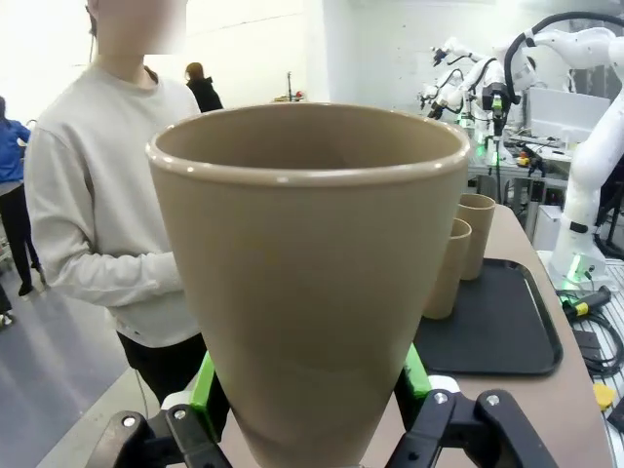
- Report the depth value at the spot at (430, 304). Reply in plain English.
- The depth of the spot at (430, 304) is 1.8ft.
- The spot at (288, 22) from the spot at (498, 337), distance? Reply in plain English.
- Taking depth into account, the spot at (288, 22) and the spot at (498, 337) are 15.0ft apart.
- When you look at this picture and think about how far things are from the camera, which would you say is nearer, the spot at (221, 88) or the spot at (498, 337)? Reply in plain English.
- The spot at (221, 88) and the spot at (498, 337) differ in depth, and the closer of them is the spot at (498, 337).
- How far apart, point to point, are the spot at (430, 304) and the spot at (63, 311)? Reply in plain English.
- distance from the spot at (430, 304) to the spot at (63, 311) is roughly 8.1ft
